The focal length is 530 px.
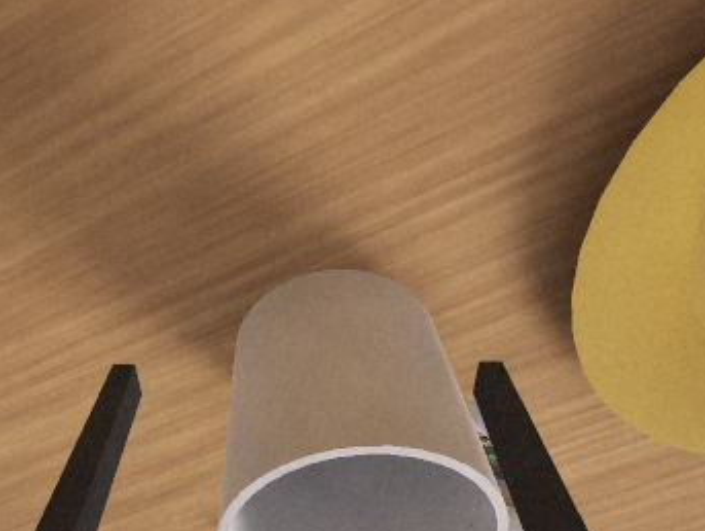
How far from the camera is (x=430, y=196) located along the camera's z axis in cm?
18.3

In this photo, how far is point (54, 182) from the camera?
6.36 inches

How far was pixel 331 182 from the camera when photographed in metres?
0.175

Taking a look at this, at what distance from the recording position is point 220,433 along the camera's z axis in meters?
0.237

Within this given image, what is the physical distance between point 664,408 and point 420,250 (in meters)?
0.126

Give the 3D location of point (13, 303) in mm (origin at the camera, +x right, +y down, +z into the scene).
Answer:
(-127, 14, 186)

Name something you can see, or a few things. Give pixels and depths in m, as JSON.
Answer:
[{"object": "mug", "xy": [346, 398], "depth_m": 0.146}]

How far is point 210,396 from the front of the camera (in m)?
0.224

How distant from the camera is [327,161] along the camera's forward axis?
0.170 metres

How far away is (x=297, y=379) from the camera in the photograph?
154 millimetres

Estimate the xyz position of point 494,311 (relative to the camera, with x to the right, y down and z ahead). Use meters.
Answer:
(0.054, 0.017, 0.215)

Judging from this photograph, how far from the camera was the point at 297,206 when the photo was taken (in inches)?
7.02
